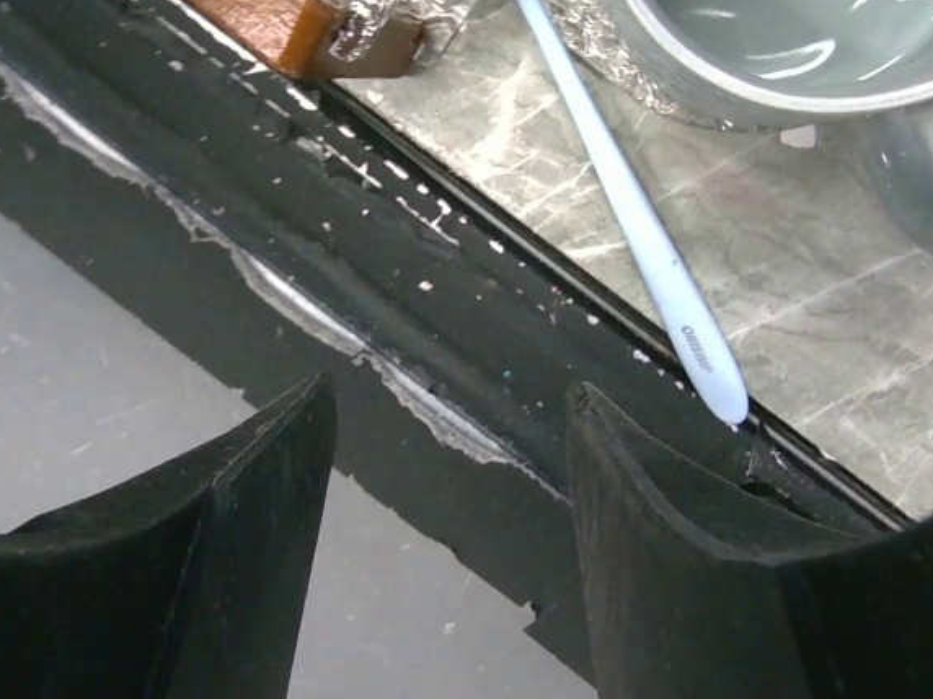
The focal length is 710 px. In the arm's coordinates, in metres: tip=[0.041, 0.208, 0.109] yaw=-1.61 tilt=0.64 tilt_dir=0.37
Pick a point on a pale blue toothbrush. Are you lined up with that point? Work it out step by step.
Pale blue toothbrush: pixel (694, 333)
Going straight down, the gripper lands at: (542, 279)
Offset right in the picture ≈ 0.051 m
Offset up in the picture ≈ -0.013 m
Picture right, in the arm's axes = (cos(yaw), sin(yaw)) = (cos(-1.61), sin(-1.61)) = (-0.039, -0.999)
Picture up, in the arm's axes = (-sin(yaw), cos(yaw)) = (0.999, -0.039)
Move = offset right * picture right + offset up * picture up = 0.051 * (-0.039, -0.999) + (-0.013) * (0.999, -0.039) = (-0.015, -0.050) m
Goal = tip + move = (0.041, 0.208) + (-0.015, -0.050) = (0.026, 0.158) m
Length of the move = sqrt((-0.015)^2 + (-0.050)^2) = 0.052 m
Lined up (within 0.02 m)? 0.052 >= 0.02, so no
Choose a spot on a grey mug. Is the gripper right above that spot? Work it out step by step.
Grey mug: pixel (800, 21)
Going straight down, the gripper lands at: (542, 279)
Offset right in the picture ≈ 0.071 m
Offset up in the picture ≈ 0.080 m
Picture right, in the arm's axes = (cos(yaw), sin(yaw)) = (cos(-1.61), sin(-1.61)) = (-0.039, -0.999)
Picture up, in the arm's axes = (-sin(yaw), cos(yaw)) = (0.999, -0.039)
Move = offset right * picture right + offset up * picture up = 0.071 * (-0.039, -0.999) + 0.080 * (0.999, -0.039) = (0.077, -0.074) m
Goal = tip + move = (0.041, 0.208) + (0.077, -0.074) = (0.118, 0.134) m
Length of the move = sqrt(0.077^2 + (-0.074)^2) = 0.107 m
Lined up (within 0.02 m)? 0.107 >= 0.02, so no
